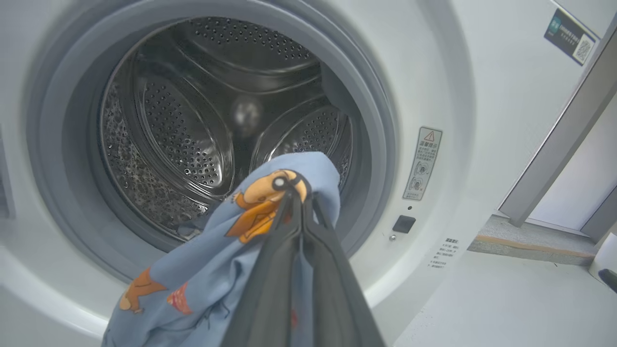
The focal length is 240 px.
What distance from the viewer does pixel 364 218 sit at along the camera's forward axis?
0.897ft

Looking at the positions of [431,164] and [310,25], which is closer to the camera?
[310,25]

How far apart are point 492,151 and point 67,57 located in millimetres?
382

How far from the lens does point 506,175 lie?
10.21 inches

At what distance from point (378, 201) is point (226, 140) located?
43.3 cm

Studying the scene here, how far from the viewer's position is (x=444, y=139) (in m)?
0.24

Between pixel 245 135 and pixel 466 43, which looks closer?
pixel 466 43

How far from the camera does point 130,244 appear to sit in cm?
29.3

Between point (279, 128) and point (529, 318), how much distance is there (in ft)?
4.29

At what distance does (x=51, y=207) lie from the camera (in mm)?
217

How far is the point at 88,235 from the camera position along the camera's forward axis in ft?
0.79

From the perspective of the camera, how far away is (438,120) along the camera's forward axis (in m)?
0.23

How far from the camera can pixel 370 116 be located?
0.723 feet

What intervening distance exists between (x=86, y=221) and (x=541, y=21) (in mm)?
465

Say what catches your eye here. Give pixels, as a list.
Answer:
- perforated steel drum [183,144]

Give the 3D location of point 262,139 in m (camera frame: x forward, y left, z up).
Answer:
(0.592, 0.105, 0.069)

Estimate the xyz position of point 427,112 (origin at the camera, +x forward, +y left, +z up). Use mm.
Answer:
(229, -119, 54)
